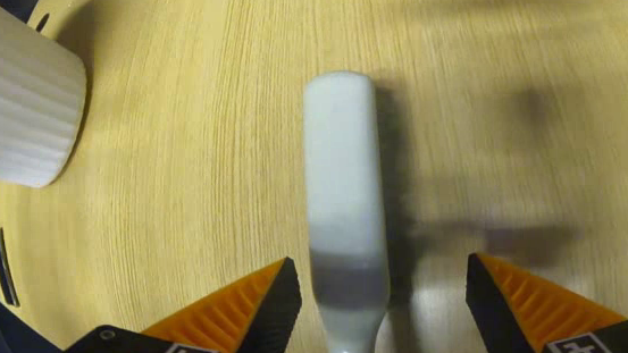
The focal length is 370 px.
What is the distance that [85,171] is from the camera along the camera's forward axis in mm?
360

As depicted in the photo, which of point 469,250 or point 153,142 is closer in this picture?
point 469,250

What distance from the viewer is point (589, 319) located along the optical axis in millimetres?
82

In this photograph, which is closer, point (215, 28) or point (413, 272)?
point (413, 272)

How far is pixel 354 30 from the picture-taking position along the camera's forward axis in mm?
250

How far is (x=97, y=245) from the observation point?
13.33 inches

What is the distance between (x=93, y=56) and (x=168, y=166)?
10.05 inches

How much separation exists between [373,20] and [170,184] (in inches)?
8.92

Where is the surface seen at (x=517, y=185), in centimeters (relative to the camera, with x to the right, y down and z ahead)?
(12.0, 1.1, 19.3)

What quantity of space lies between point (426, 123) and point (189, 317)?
18.4 cm

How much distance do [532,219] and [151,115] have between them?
331mm

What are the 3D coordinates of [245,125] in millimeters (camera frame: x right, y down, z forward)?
(-53, -43, 275)

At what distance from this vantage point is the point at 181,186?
29.4 centimetres

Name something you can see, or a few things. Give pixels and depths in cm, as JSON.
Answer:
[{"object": "small white-handled broom", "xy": [344, 227], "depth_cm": 17.9}]

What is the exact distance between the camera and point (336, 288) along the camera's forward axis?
0.573 ft

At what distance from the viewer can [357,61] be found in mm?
246

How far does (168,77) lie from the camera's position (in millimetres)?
322
